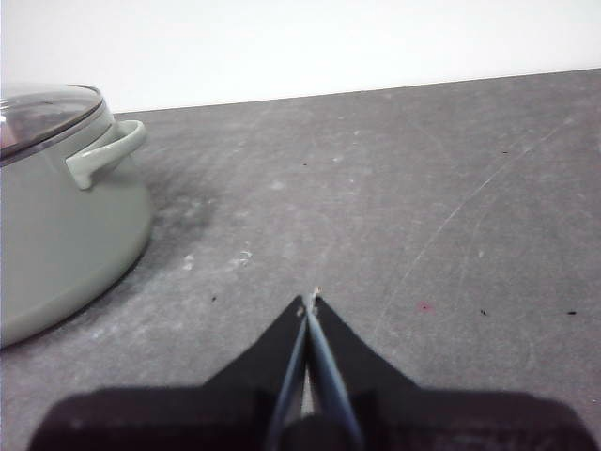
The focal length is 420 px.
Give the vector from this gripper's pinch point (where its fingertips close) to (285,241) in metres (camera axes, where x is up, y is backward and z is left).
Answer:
(0.010, -0.247, 0.021)

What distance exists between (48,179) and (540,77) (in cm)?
67.5

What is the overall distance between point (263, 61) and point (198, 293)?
1.737 feet

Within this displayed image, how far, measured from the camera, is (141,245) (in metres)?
0.37

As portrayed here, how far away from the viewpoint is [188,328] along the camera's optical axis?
12.05 inches

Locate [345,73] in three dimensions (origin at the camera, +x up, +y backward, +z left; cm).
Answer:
(25.9, -73.0, -6.4)

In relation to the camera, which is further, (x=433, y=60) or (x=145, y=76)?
(x=145, y=76)

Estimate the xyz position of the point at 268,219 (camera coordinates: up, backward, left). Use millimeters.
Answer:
(5, -419, 40)

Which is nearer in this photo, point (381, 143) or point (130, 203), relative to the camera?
point (130, 203)

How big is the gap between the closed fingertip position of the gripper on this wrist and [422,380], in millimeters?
143

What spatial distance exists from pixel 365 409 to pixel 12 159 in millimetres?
283

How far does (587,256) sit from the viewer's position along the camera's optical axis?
30.7 centimetres

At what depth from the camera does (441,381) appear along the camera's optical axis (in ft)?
0.79

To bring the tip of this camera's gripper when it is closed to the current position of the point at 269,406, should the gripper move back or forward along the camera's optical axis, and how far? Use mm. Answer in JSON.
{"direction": "back", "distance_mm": 66}

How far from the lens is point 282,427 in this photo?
8.3cm

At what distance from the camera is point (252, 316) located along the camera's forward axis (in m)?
0.31

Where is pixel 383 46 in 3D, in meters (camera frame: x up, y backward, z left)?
(0.290, -0.695, -0.124)

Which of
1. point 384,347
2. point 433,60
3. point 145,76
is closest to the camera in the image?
point 384,347

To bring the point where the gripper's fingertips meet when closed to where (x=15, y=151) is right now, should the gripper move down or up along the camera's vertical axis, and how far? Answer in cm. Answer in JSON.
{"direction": "up", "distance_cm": 7.1}

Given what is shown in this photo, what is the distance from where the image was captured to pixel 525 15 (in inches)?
24.85

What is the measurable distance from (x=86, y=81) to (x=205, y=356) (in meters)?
0.75

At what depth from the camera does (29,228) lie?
0.28 m

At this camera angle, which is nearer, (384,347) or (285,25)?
(384,347)

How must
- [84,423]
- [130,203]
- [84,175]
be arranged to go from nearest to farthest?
[84,423], [84,175], [130,203]

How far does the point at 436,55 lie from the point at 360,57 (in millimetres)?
122

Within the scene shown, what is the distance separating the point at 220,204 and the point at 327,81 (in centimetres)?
38.5

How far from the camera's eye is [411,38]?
2.229 ft
